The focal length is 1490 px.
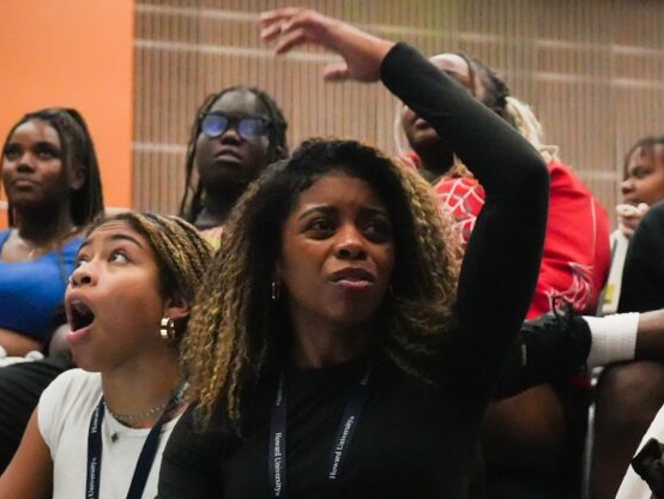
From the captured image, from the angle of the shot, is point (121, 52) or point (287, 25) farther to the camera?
point (121, 52)

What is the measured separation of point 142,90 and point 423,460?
224 inches

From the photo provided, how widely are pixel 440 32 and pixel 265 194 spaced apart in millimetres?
5842

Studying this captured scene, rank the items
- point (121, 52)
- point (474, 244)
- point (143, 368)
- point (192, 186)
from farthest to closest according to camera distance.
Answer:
point (121, 52) → point (192, 186) → point (143, 368) → point (474, 244)

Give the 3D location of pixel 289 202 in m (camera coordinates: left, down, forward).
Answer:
(0.06, -0.07, 2.24)

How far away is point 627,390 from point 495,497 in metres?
0.36

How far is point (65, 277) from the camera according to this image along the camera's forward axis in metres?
3.54

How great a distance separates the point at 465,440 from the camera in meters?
2.06

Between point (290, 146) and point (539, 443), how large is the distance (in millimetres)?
4885

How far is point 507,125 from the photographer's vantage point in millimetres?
2115

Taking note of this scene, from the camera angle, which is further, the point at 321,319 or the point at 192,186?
the point at 192,186

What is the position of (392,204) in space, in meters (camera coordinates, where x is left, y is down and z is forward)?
(-0.09, -0.07, 2.21)

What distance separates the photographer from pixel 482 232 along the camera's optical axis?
205 cm

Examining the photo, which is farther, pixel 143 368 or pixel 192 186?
pixel 192 186

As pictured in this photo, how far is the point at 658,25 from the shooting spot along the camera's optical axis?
8300 millimetres

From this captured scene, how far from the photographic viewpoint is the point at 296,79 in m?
7.74

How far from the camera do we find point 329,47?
2309 mm

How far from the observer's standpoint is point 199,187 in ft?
12.5

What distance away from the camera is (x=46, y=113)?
406cm

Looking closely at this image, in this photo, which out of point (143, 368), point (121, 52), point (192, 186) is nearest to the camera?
point (143, 368)

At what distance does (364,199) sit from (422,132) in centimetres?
103

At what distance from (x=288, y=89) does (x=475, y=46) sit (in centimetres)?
108

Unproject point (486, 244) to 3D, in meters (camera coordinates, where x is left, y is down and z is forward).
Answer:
(-0.21, -0.01, 2.04)
